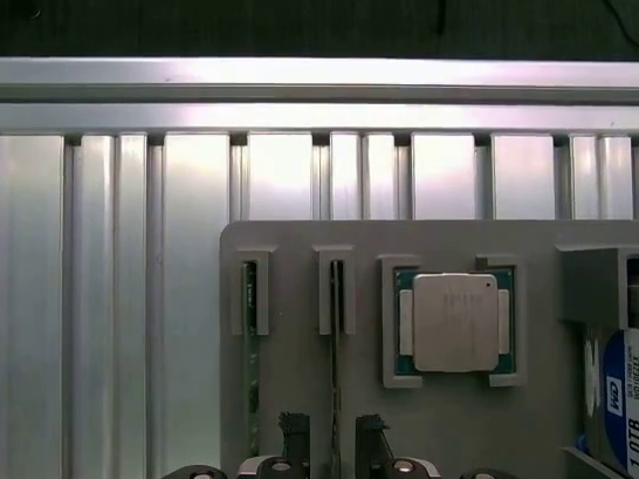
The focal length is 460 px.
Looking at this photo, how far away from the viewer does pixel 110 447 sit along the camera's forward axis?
21.0 cm

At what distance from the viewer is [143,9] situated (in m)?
1.067

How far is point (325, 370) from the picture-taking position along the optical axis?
209 millimetres

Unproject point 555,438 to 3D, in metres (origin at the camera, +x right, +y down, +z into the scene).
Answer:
(0.111, 0.094, 0.213)

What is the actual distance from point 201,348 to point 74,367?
62 millimetres

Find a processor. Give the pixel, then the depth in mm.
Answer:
(454, 322), 201 mm

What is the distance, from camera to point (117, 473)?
20.9cm

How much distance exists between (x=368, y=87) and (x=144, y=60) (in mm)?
110

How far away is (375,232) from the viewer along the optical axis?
0.710ft

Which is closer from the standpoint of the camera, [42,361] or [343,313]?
[343,313]

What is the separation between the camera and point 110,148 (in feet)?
0.726

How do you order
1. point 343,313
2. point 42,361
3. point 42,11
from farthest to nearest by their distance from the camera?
point 42,11
point 42,361
point 343,313

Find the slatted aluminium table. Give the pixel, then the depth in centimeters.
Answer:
(77, 320), 21.4 centimeters

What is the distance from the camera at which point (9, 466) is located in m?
0.207

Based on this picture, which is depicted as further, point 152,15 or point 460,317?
point 152,15

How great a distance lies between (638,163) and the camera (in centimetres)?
23.7

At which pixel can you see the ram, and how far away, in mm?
[336,339], 184 mm

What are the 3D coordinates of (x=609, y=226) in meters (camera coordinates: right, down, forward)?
(0.140, -0.006, 0.224)

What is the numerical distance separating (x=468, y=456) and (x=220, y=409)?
0.384 feet

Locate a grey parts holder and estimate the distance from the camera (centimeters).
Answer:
(288,363), 20.9 centimeters

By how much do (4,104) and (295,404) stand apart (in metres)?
0.199
